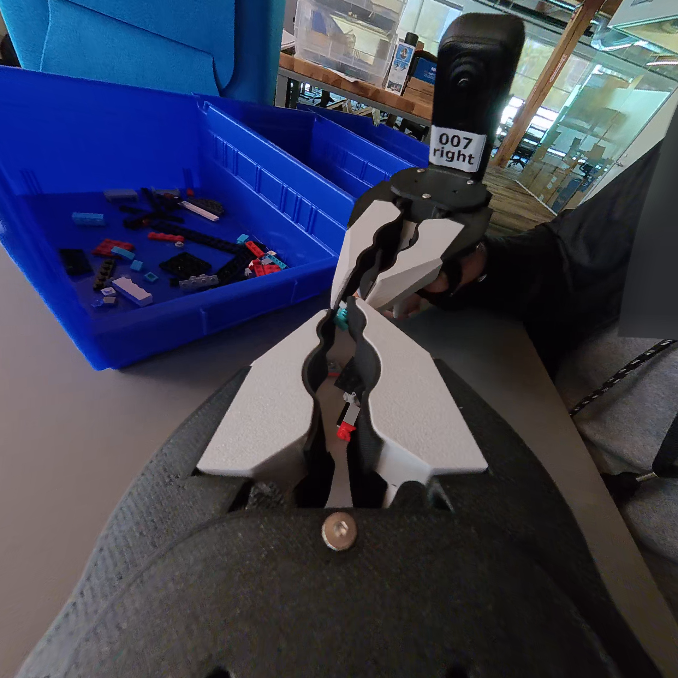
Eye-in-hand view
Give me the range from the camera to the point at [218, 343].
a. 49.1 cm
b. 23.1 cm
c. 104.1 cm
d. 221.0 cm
b
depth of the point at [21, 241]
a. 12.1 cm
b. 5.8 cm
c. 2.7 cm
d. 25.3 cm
a
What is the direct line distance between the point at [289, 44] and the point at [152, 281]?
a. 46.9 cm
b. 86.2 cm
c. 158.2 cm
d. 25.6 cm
c
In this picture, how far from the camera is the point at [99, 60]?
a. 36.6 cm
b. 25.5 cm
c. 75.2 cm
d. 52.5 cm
a
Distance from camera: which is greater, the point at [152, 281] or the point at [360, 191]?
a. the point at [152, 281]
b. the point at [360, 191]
b
